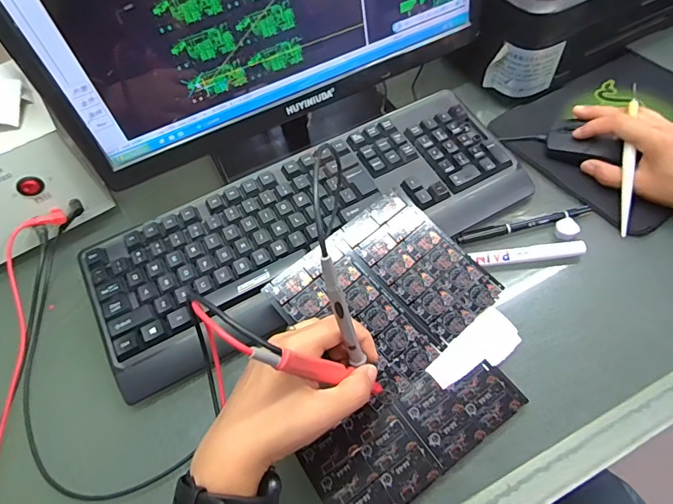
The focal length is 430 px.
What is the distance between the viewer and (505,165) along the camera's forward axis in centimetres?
45.8

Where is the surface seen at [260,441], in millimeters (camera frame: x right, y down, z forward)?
(-48, 119, 272)

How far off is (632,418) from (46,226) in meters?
0.561

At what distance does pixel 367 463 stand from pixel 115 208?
15.43 inches

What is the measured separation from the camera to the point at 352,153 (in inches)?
18.44

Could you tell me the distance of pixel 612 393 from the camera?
353mm

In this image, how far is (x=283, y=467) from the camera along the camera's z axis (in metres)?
0.335

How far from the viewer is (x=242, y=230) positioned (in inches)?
16.66

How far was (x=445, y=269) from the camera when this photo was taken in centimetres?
40.3

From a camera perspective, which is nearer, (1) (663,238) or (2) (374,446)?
(2) (374,446)

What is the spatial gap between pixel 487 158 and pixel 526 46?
14.3 cm

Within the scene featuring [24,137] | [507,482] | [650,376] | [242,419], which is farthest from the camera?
[24,137]

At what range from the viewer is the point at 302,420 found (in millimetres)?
276

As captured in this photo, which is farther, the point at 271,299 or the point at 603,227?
the point at 603,227

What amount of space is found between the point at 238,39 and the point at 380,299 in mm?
269

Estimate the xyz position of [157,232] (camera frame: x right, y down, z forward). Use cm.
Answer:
(-17.5, -1.9, 42.5)

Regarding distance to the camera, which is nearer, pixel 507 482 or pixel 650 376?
pixel 507 482

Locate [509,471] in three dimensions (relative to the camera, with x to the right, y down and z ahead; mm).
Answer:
(131, 167, 329)

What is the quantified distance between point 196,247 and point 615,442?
0.388 m

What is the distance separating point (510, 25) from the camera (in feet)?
1.563

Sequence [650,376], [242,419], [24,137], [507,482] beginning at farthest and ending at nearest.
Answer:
[24,137], [650,376], [507,482], [242,419]

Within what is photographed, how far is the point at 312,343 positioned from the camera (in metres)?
0.295

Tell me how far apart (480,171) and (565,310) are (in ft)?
0.522
